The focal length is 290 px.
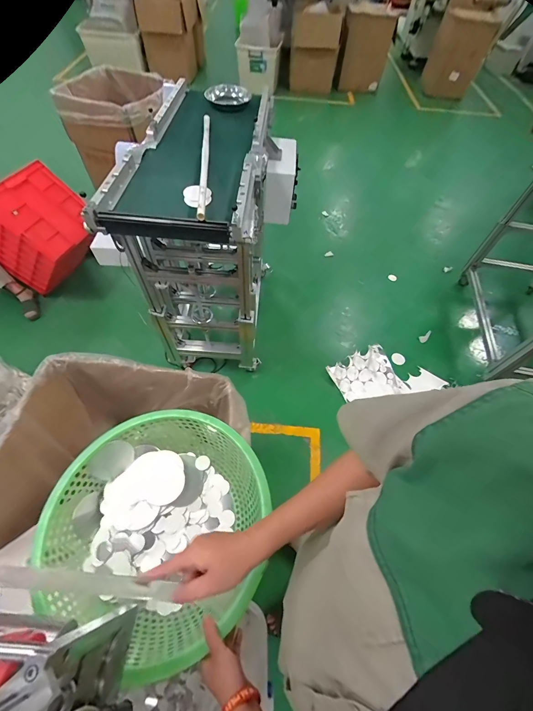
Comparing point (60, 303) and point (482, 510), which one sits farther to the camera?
point (60, 303)

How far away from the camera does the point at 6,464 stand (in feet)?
2.440

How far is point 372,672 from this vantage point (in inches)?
9.04

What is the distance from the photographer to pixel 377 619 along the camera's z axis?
24.4 cm

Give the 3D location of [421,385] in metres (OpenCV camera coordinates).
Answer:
(0.874, 0.171, 1.663)

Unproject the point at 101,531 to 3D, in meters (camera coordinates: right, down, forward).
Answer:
(-0.353, 0.376, 0.630)

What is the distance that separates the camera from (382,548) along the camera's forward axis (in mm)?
229

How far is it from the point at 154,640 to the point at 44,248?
66.72 inches

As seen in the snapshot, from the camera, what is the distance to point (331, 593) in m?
0.297

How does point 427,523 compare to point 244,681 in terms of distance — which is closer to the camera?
point 427,523

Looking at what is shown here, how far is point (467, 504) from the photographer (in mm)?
192

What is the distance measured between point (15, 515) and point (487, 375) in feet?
6.395

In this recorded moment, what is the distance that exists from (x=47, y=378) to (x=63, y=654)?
2.434ft

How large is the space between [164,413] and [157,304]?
2.303 feet

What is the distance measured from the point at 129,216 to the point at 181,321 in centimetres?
58.5

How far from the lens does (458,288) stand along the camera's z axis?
2.087 m

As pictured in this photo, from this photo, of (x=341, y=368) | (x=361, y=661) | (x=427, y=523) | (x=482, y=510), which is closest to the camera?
(x=482, y=510)

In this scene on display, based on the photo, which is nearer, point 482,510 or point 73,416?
point 482,510

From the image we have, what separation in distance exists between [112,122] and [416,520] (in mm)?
2515

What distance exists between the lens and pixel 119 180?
2.875 feet

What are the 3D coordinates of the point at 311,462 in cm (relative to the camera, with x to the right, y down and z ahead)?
(21.5, 51.5, 141.3)

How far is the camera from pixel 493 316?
201.1 cm

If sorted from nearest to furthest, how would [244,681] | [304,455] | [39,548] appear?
[244,681] < [39,548] < [304,455]
